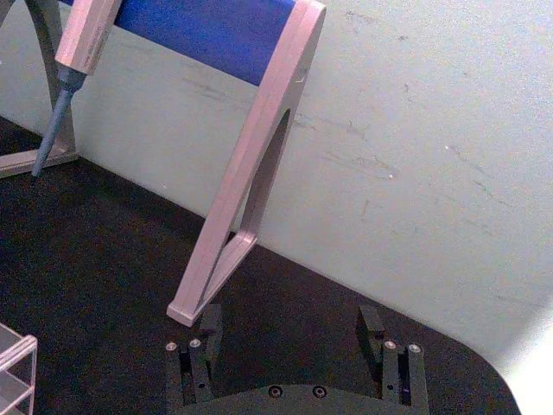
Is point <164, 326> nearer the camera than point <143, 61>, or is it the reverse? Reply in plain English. Point <164, 326> is closer.
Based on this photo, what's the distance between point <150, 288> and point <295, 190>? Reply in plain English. roughly 198 millimeters
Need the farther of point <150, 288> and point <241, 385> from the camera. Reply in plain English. The farther one is point <150, 288>.
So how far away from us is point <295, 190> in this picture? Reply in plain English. 418 millimeters.
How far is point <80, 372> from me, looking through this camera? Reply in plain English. I'd estimate 234 millimeters.
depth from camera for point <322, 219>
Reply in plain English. I'd estimate 421 millimeters.
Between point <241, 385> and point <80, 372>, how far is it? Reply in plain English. Somewhere around 116 millimeters.
